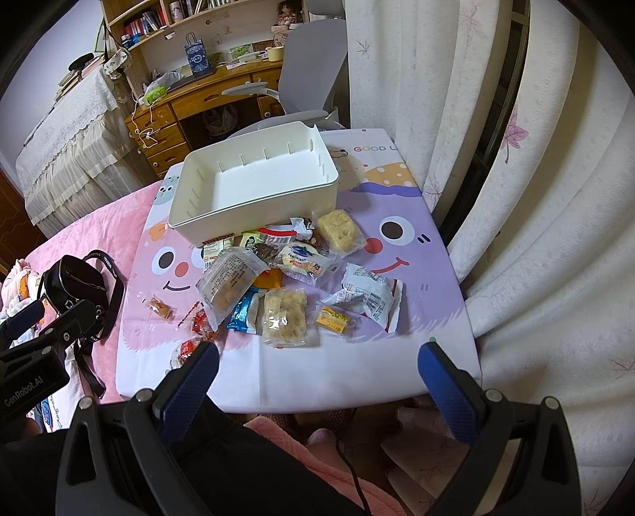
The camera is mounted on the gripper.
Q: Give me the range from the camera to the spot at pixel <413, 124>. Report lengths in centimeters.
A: 38.9 cm
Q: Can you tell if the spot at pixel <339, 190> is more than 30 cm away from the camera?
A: Yes
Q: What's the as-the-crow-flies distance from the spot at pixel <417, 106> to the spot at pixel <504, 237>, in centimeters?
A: 28.4 cm
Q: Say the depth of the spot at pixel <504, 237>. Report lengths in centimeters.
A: 29.8 cm
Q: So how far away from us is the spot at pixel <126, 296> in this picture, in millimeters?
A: 409 mm
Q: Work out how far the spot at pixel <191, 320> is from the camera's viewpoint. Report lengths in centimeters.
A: 37.3 cm
